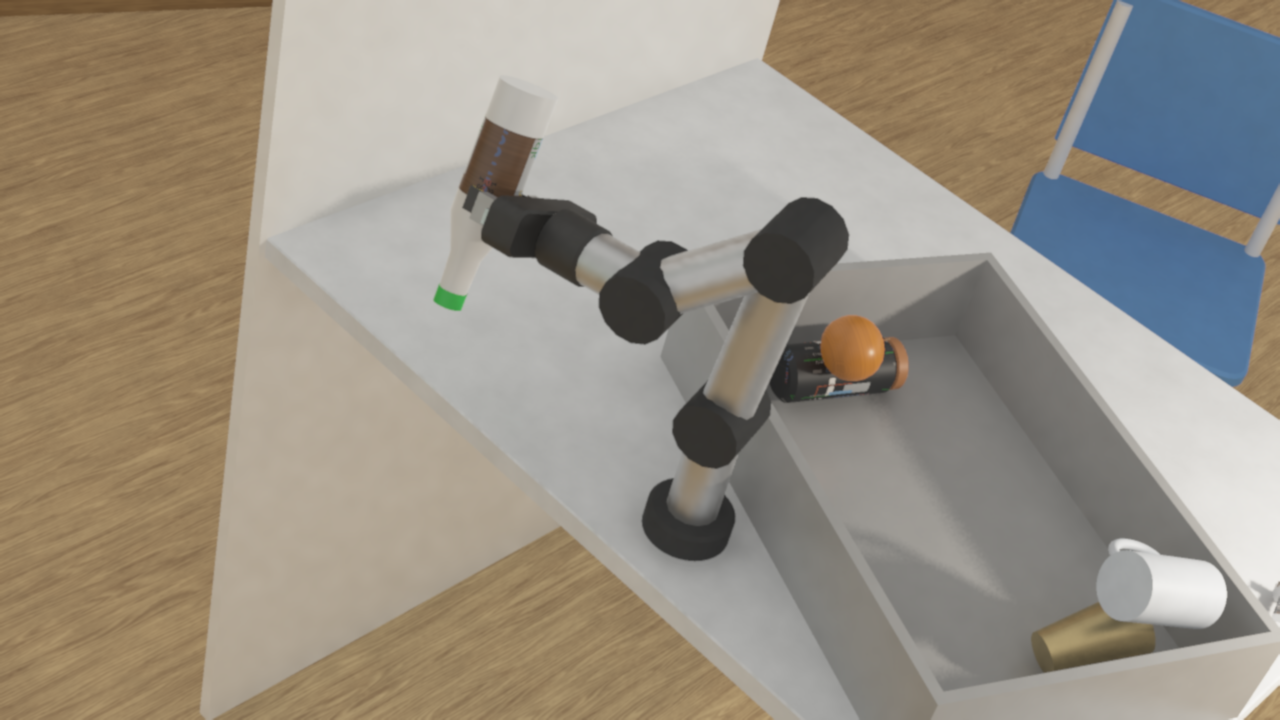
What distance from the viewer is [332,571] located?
267.1cm

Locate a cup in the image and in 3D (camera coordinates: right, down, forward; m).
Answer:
(1090, 640), at (0.439, 0.274, 1.830)

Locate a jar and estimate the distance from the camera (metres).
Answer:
(819, 383), 2.070 metres

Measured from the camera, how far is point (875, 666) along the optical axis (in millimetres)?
1739

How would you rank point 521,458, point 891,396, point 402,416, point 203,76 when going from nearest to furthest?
1. point 521,458
2. point 891,396
3. point 402,416
4. point 203,76

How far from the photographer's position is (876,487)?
202.5 centimetres

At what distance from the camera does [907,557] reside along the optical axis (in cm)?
195.3

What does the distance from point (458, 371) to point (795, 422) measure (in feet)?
1.23

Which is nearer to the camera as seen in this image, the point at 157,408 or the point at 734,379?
the point at 734,379

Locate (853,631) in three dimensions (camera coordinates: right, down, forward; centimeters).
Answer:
(20.1, 25.6, 177.1)

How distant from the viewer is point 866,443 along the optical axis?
6.815 feet

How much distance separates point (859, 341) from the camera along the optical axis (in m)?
2.01

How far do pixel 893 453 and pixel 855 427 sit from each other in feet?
0.17

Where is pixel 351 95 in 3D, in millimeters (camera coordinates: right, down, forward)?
(-321, -294, 2086)

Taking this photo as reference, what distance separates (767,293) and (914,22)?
3.21m

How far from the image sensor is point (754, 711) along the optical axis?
9.521 ft

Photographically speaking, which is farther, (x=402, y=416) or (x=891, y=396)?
(x=402, y=416)

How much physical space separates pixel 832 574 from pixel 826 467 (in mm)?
251

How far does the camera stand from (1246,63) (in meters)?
3.16
